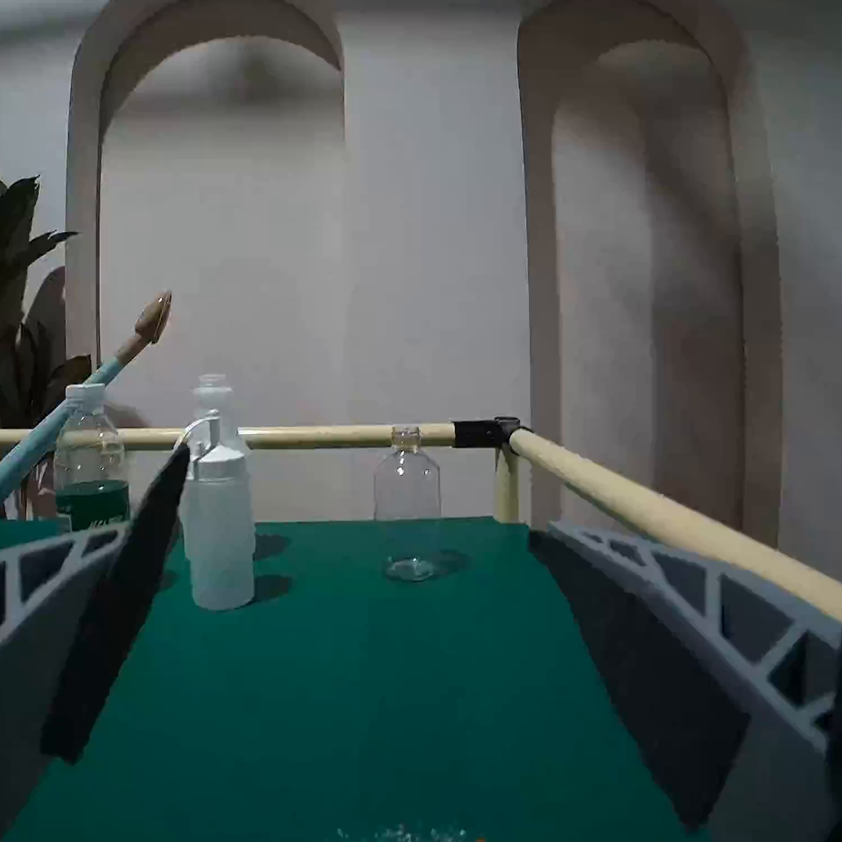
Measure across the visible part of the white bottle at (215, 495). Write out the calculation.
Physical span: about 16.6 cm
Opposite edges: (208, 406), (225, 609)
Span in pixels = sqrt((225 - 208)^2 + (609 - 406)^2) = 204 px
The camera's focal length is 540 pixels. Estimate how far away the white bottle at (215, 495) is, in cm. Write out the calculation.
Distance = focal length * physical span / span in pixels = 540 * 16.6 / 204 = 43.9 cm
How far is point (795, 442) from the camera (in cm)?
148.3
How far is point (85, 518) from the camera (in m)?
0.429
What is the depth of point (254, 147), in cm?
166.3
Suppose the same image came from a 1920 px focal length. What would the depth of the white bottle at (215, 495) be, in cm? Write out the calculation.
Distance = focal length * physical span / span in pixels = 1920 * 16.6 / 204 = 156.2 cm
